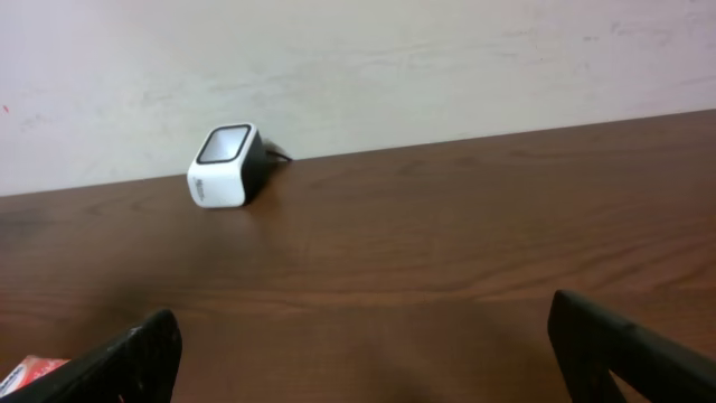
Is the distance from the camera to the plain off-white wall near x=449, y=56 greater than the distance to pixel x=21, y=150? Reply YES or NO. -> NO
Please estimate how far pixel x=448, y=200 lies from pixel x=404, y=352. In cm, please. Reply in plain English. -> Approximately 21.6 centimeters.
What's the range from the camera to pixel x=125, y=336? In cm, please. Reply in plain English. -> Close to 7.7 centimeters.
